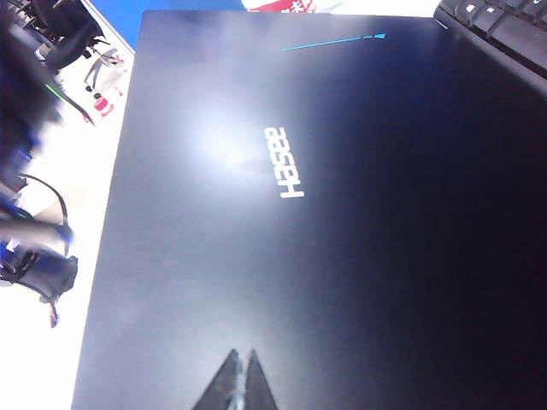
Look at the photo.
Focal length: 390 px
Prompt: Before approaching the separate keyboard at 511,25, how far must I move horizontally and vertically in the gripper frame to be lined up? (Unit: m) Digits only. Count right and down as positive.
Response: 0.172, -0.045

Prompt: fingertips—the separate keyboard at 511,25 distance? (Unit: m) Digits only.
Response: 0.306

